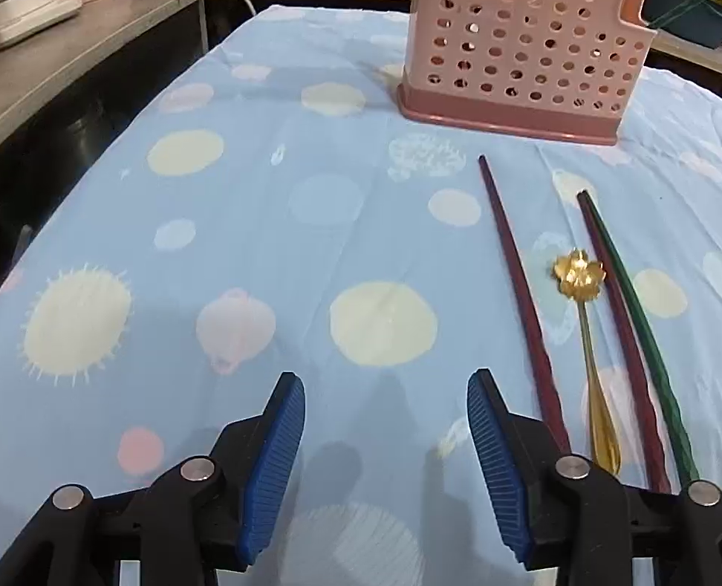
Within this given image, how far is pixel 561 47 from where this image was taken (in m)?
0.258

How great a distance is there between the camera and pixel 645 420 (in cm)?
16.4

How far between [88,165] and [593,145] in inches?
23.24

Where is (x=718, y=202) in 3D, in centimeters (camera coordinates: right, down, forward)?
(28.0, -6.6, 27.3)

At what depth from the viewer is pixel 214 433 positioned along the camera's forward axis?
0.160 m

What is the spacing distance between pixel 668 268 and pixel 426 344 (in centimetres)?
16.0

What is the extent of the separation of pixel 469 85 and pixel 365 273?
17.0cm

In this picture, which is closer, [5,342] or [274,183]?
[5,342]

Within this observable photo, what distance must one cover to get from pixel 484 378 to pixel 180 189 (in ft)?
0.689

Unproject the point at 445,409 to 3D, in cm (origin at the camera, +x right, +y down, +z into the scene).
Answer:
(3.2, 4.6, 17.2)

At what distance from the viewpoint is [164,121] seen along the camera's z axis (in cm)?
30.0

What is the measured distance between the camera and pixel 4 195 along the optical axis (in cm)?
47.9

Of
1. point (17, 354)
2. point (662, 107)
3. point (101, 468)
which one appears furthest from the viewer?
point (662, 107)

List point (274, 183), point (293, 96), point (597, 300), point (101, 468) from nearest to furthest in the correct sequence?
point (101, 468) < point (597, 300) < point (274, 183) < point (293, 96)

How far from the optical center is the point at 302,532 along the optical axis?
0.139 meters

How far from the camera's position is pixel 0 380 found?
0.534 ft

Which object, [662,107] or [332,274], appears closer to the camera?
[332,274]

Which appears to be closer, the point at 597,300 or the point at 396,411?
the point at 396,411

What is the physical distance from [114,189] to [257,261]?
11.9 cm

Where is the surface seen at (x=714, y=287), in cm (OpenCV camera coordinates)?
(21.4, 0.1, 21.7)

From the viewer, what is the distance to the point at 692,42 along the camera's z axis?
60.2 cm

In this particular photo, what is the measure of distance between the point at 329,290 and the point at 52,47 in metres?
0.420

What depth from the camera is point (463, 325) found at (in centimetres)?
19.8
